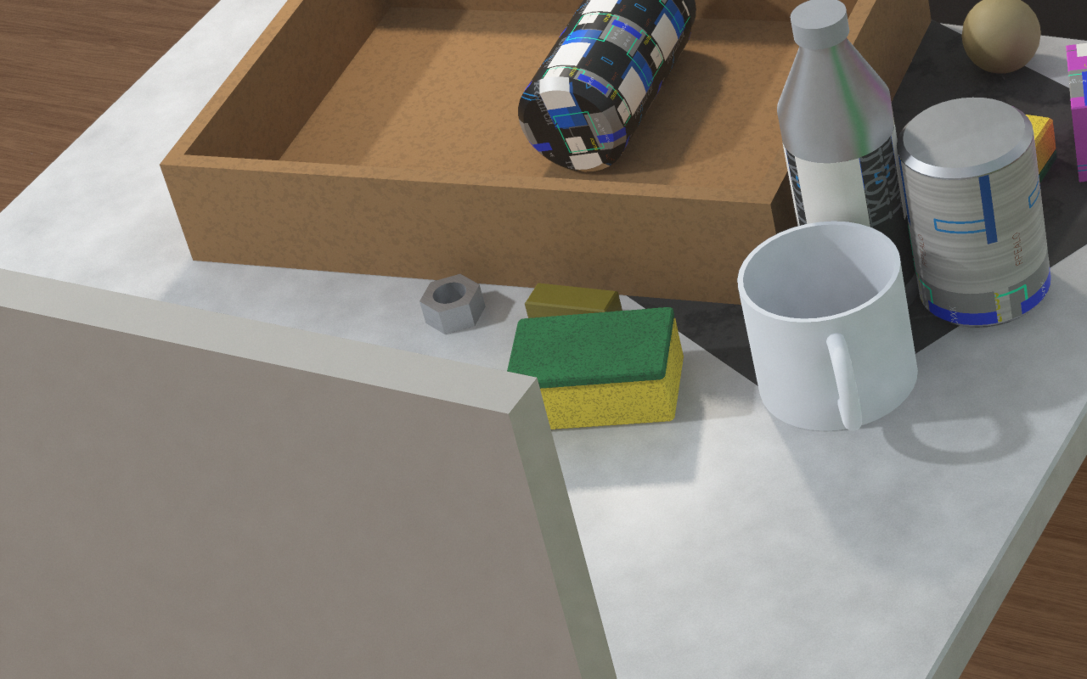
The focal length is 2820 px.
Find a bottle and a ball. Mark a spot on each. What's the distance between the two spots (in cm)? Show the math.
Bottle: at (842, 134), depth ≈ 151.6 cm
Ball: at (1001, 35), depth ≈ 172.9 cm
Offset across the image ≈ 14.3 cm
Depth offset = 172.9 − 151.6 = 21.3 cm
Total distance = √(offset across the image² + depth offset²) = √(14.3² + 21.3²) = 25.7 cm
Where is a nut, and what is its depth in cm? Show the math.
Position in the image: (452, 304)
Edge pixels: (423, 312), (482, 296)
Apparent size = √((482 − 423)² + (312 − 296)²) = 61 px
True size ≈ 3.6 cm
Distance = focal length × true size ÷ apparent size = 2820 × 3.6 ÷ 61 = 166.4 cm
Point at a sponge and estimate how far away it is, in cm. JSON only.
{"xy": [602, 366], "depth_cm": 155.4}
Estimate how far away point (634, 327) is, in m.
1.58
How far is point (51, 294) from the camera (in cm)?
107.7
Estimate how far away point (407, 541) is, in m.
1.04
